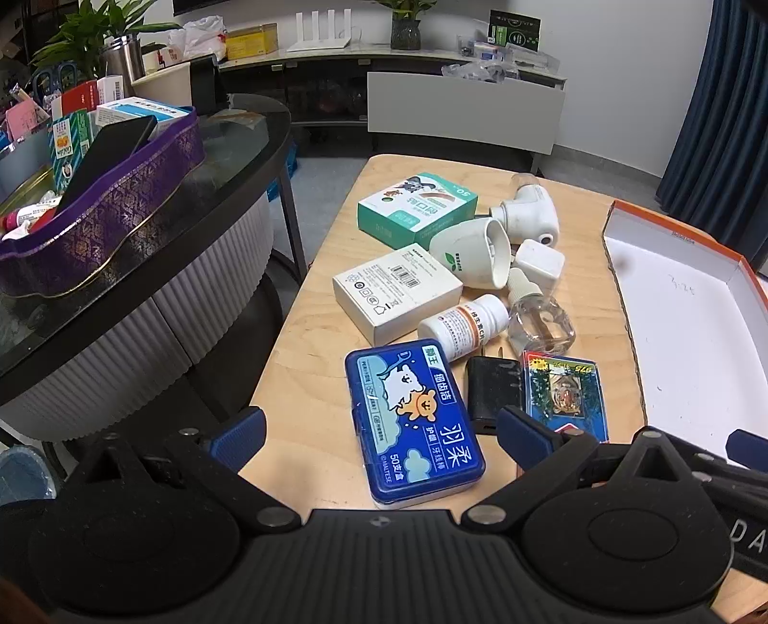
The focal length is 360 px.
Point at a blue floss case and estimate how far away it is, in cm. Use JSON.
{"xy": [413, 427], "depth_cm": 17.4}
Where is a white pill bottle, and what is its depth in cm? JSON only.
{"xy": [463, 327], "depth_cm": 22.2}
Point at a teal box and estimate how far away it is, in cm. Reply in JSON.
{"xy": [418, 209], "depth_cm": 30.7}
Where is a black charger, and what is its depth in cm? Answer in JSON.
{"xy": [495, 394], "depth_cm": 20.3}
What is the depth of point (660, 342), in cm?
25.0
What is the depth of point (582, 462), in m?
0.07
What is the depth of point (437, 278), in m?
0.26
